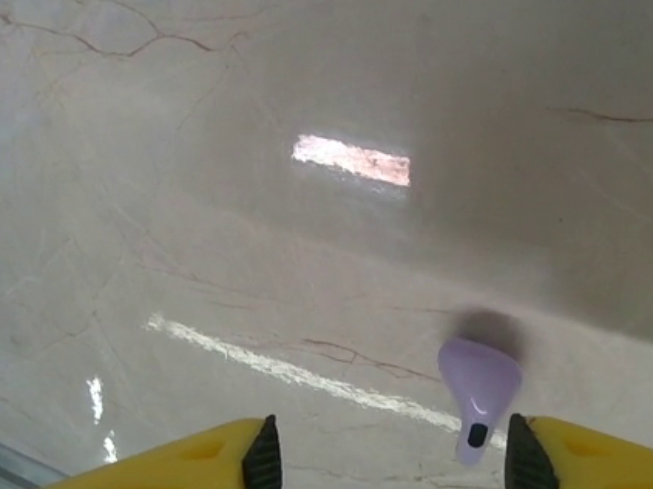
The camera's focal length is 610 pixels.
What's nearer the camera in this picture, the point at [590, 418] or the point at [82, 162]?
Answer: point at [590, 418]
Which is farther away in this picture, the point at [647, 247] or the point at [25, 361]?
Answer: point at [25, 361]
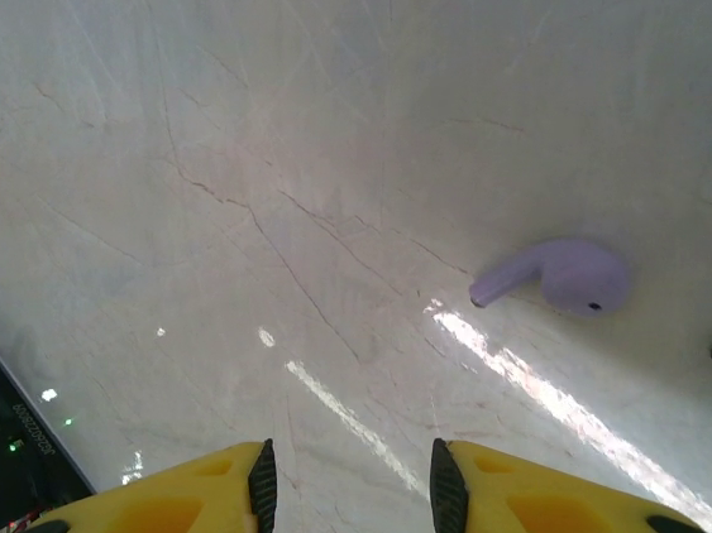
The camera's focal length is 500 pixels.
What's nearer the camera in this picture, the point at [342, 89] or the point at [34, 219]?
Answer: point at [342, 89]
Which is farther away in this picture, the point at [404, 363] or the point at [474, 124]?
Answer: point at [404, 363]
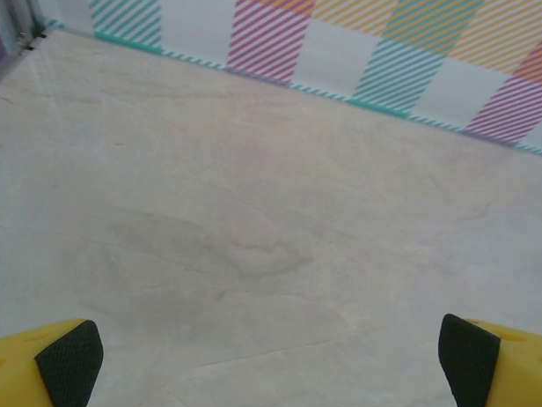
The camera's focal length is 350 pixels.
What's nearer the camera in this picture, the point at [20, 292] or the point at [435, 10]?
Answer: point at [20, 292]
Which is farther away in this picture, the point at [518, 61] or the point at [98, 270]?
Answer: point at [518, 61]
